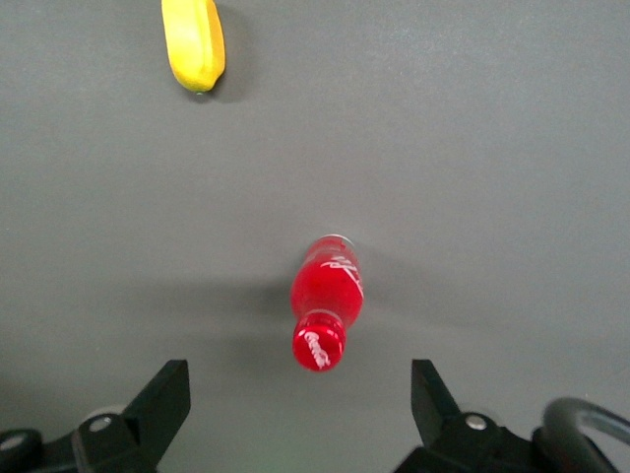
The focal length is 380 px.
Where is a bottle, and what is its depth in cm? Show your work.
Pixel: (327, 290)
Endpoints: (290, 303), (361, 303)
Apparent size = 361 - 290 = 71 px
Physical size ≈ 4.7 cm
Distance = focal length × physical size / apparent size = 380 × 4.7 / 71 = 25.2 cm
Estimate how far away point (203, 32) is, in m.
0.30
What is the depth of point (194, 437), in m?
0.42
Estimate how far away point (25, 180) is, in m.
0.38
